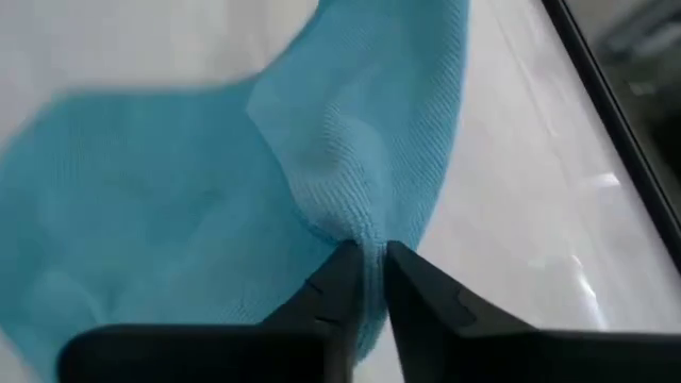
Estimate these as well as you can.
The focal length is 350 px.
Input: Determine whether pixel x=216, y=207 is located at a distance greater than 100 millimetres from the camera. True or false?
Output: true
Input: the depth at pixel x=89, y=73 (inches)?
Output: ~10.1 inches
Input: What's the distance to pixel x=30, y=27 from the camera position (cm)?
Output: ~25.4 centimetres
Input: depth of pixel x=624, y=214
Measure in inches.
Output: ~15.8 inches
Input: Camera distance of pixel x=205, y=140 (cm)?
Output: ~25.3 centimetres
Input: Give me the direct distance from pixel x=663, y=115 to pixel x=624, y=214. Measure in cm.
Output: ~286.5 centimetres
